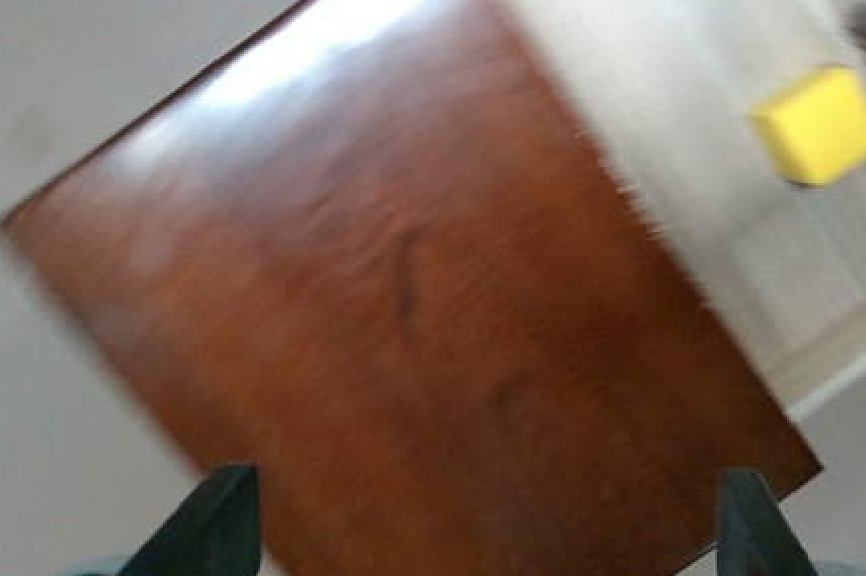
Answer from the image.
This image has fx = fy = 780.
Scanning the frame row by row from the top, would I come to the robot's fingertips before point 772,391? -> No.
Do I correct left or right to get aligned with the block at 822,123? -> For the block at 822,123, it's right.
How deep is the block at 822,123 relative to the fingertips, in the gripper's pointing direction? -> Looks like 28 cm.
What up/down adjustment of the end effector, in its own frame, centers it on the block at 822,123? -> Around 8 cm up, I think.
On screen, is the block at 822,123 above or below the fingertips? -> In the image, the block at 822,123 is above the fingertips.
